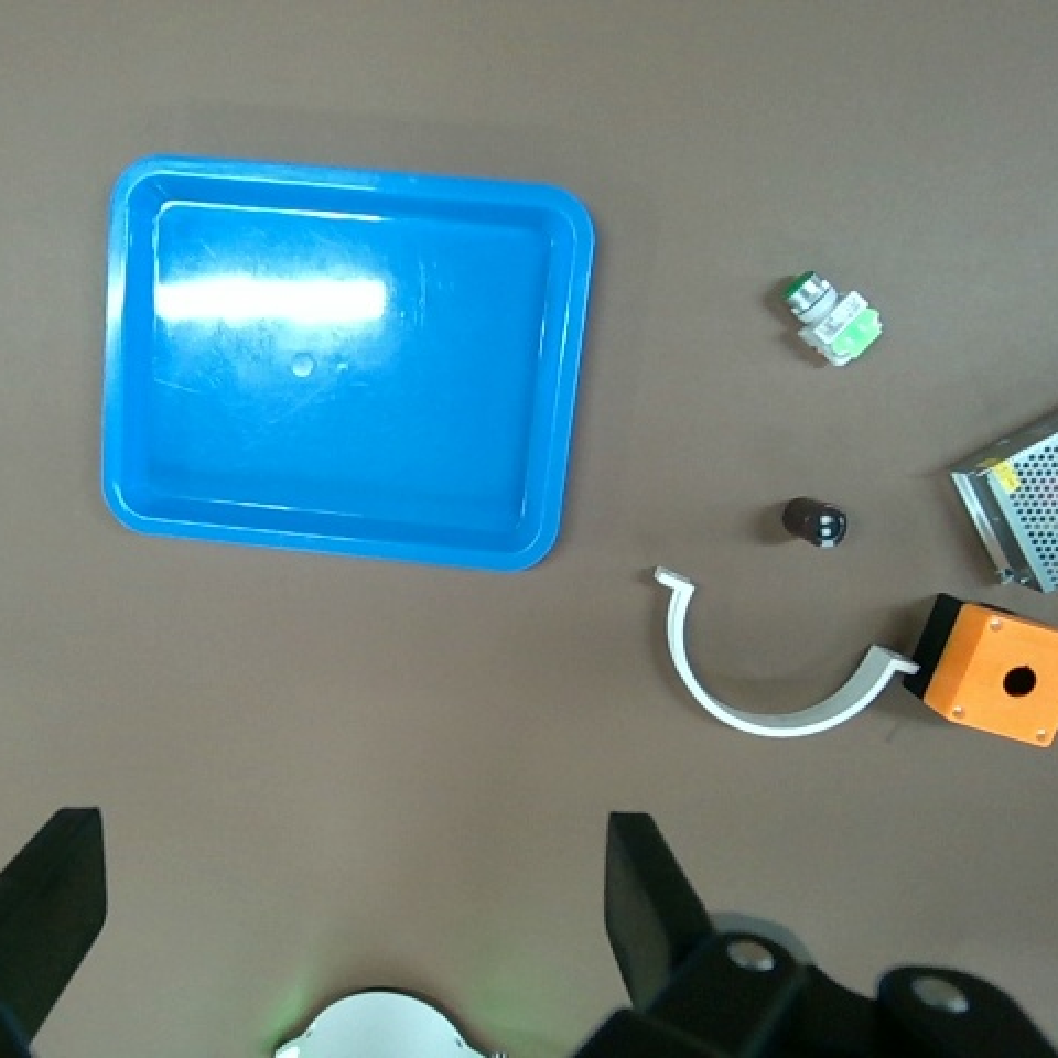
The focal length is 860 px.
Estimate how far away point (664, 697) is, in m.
0.648
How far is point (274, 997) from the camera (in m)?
0.716
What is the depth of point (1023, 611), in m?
0.614
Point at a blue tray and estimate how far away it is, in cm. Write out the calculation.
Position in the image: (344, 347)
Endpoints: (106, 335), (575, 383)
Size in pixels = sqrt((575 - 106)^2 + (383 - 335)^2) = 471 px
Physical size: about 33.0 cm
Depth = focal length * physical size / size in pixels = 860 * 33.0 / 471 = 60.3 cm
